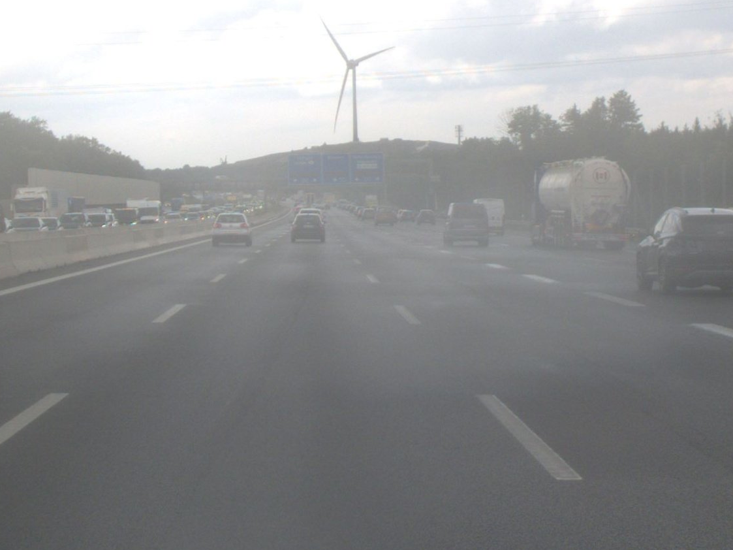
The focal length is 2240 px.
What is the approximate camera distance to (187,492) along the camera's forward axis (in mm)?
11679

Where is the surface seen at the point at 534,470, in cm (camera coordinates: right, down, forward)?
(97, 112, 1298)

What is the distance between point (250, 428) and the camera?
15247 millimetres

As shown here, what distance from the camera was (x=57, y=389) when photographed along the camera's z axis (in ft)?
61.0

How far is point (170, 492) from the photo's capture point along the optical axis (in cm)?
1176

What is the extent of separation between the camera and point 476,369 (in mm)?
20875

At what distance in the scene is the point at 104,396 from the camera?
17787 millimetres

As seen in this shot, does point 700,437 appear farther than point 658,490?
Yes

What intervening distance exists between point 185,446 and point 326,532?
3.93 metres

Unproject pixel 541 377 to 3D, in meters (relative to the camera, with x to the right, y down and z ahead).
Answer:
(1.57, 0.92, 20.08)

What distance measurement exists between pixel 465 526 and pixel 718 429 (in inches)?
211

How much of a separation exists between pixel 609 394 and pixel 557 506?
702 cm

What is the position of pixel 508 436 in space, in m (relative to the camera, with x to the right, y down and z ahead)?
(0.95, 1.07, 15.01)

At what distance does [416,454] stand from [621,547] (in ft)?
12.6

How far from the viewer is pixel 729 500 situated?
1171cm

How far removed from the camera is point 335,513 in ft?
36.5

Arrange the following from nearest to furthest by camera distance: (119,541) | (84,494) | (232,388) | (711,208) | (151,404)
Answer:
(119,541)
(84,494)
(151,404)
(232,388)
(711,208)

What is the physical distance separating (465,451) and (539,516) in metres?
3.16

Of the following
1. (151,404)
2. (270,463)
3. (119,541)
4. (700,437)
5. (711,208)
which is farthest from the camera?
(711,208)

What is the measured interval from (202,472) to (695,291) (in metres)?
27.5

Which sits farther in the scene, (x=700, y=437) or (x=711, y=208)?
(x=711, y=208)

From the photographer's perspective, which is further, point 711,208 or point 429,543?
point 711,208

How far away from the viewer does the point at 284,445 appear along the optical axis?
14230 mm
